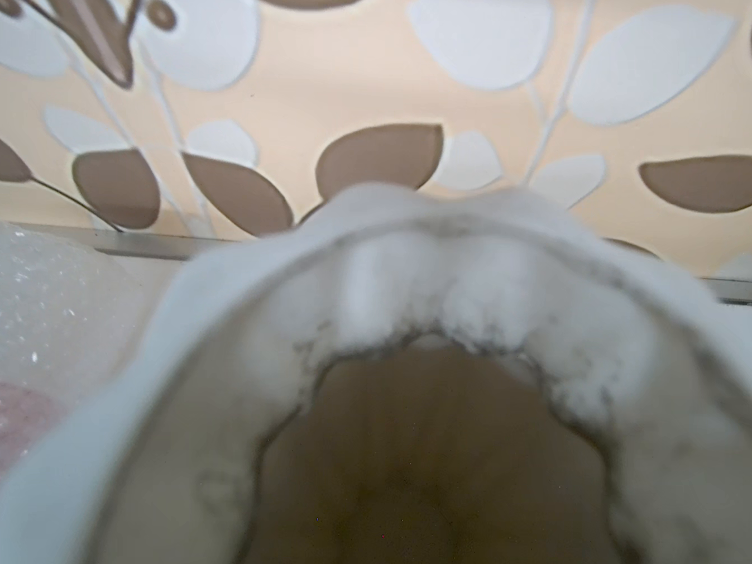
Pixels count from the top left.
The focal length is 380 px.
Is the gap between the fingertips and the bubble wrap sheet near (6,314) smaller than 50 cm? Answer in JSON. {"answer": true}
